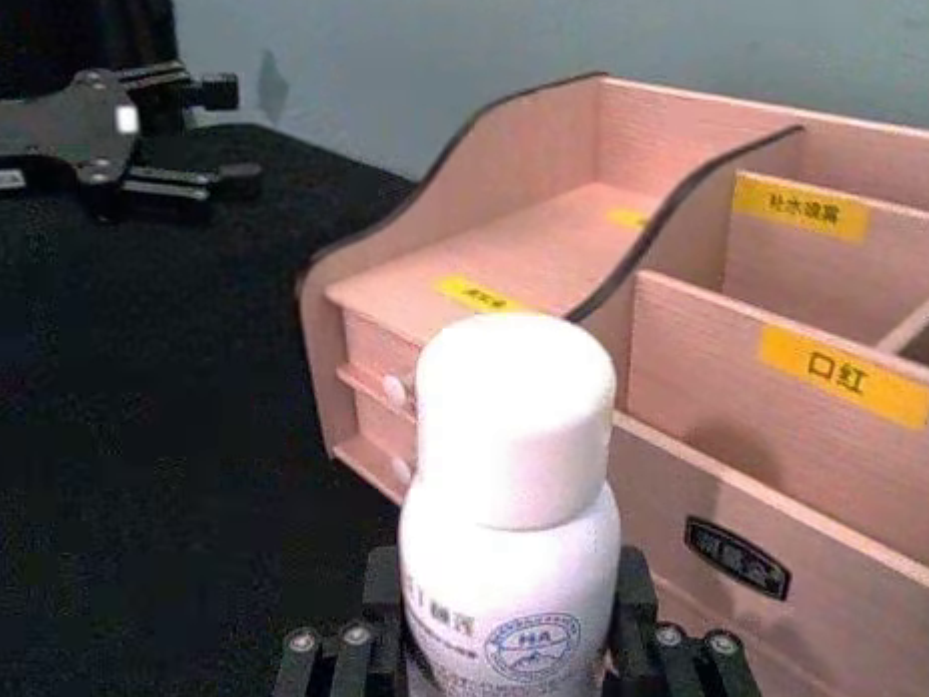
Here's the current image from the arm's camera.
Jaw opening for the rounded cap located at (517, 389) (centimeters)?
3.0 centimeters

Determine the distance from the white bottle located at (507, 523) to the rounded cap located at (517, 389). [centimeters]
2.3 centimeters

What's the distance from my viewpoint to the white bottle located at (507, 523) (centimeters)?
12.5 centimeters

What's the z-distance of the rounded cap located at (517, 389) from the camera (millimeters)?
118 millimeters

